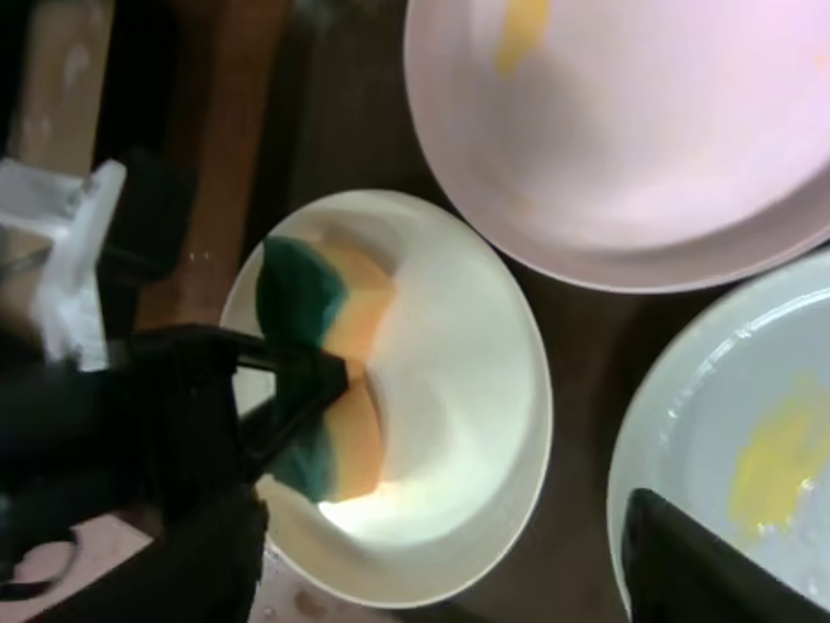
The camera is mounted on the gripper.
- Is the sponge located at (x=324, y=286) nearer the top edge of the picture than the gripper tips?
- Yes.
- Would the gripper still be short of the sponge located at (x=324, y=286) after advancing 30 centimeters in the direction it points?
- no
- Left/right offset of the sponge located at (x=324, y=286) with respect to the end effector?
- It's 0.050 meters to the left.
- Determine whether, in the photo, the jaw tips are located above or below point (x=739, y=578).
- In the photo, the jaw tips are above point (x=739, y=578).
